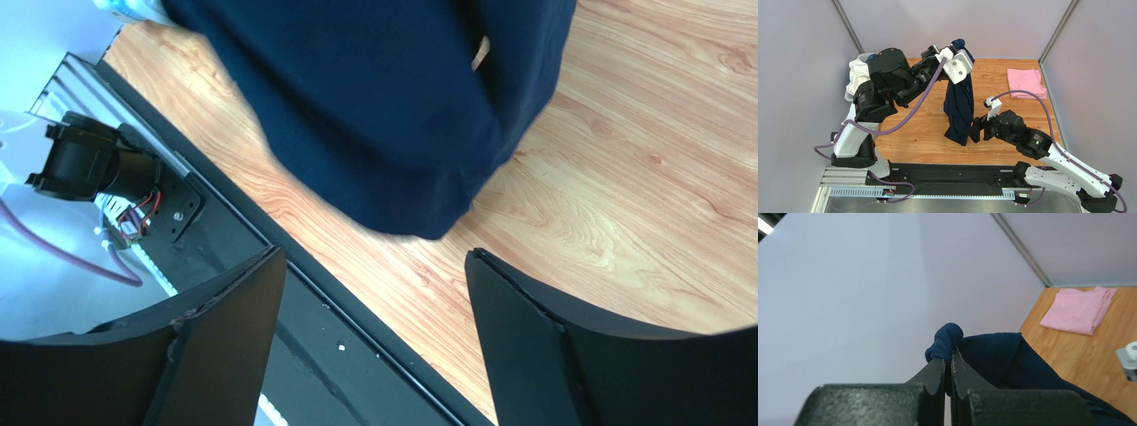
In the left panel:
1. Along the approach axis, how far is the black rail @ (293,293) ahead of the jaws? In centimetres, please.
around 11.0 centimetres
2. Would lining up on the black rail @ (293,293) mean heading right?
no
